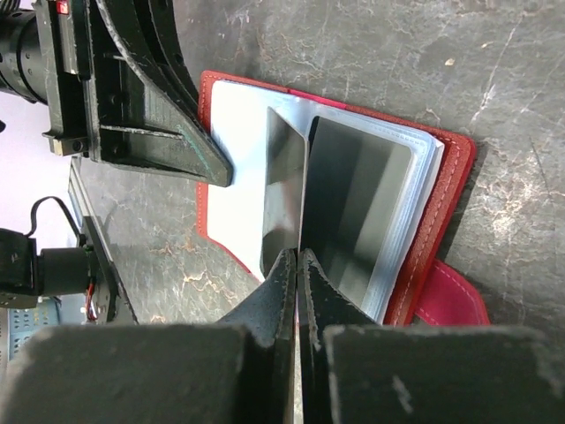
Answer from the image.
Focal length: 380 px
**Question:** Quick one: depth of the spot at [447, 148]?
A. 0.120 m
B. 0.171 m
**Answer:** A.

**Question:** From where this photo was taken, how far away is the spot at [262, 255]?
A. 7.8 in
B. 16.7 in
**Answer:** A.

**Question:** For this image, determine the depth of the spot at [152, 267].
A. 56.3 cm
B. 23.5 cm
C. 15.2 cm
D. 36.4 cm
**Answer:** D.

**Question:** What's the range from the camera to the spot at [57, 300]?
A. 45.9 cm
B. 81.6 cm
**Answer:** B.

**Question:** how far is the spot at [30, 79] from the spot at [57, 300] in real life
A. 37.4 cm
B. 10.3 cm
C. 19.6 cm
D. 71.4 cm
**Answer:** D.

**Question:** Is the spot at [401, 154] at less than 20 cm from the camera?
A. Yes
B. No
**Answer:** A.

